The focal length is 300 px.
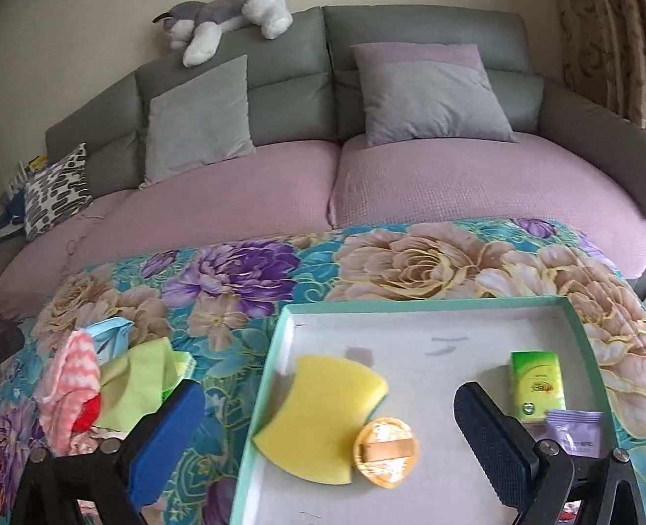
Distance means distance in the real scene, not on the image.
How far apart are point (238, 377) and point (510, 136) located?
0.827m

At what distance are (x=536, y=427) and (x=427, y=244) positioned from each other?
0.262 m

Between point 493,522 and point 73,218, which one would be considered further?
point 73,218

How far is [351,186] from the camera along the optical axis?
58.0 cm

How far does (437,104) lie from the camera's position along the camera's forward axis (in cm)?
65.7

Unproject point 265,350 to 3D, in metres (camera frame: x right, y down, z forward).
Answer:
(-0.059, 0.089, 0.291)

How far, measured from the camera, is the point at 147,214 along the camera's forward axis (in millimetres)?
652

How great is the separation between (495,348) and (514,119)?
922 mm

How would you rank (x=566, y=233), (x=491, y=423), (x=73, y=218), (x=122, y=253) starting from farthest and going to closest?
(x=73, y=218), (x=122, y=253), (x=566, y=233), (x=491, y=423)

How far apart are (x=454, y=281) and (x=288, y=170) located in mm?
487

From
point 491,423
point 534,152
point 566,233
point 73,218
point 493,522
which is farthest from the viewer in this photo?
point 73,218

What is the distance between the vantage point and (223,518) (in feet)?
0.540

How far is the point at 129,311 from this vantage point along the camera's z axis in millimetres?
376

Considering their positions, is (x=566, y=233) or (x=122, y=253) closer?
(x=566, y=233)

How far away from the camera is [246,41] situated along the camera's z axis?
32.45 inches

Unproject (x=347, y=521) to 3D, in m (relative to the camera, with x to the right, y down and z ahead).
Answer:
(0.017, 0.183, 0.155)

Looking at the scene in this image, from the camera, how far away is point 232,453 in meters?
0.210

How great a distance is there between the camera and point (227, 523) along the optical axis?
0.161m

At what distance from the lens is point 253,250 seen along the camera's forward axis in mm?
433

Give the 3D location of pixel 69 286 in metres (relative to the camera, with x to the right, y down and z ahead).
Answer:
(-0.543, 0.032, 0.473)

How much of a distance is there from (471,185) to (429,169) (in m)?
0.096

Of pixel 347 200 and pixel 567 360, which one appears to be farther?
pixel 347 200

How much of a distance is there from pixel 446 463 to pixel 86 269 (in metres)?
0.719
